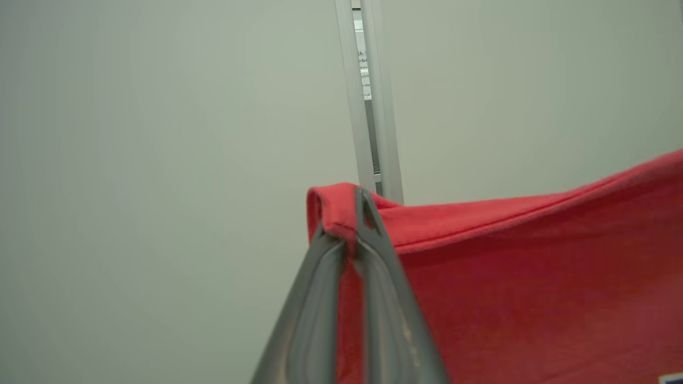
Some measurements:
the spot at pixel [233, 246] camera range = 43.4 centimetres
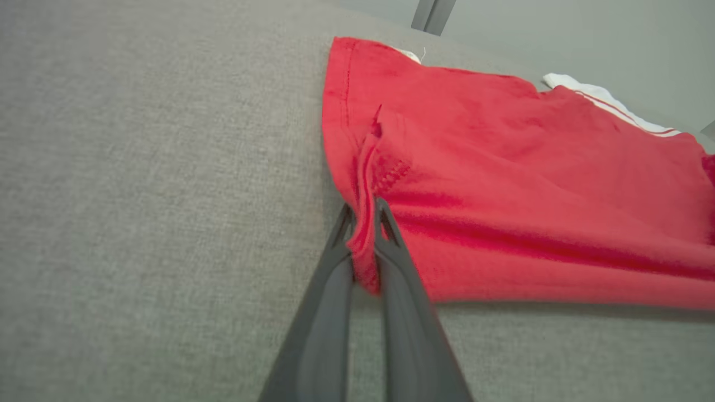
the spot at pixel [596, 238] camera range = 14.4 centimetres
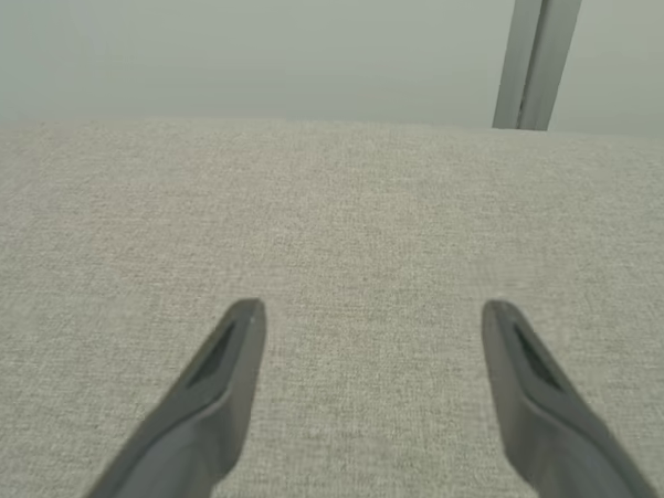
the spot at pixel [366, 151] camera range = 36.5 centimetres
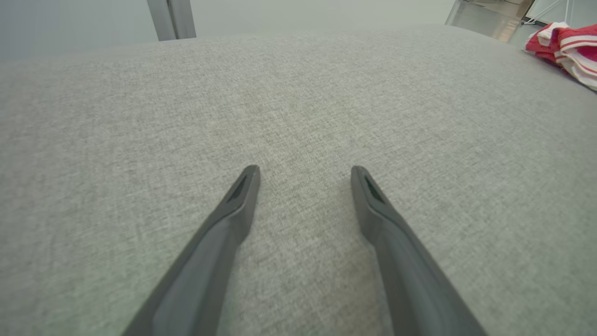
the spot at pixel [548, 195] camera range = 11.5 centimetres
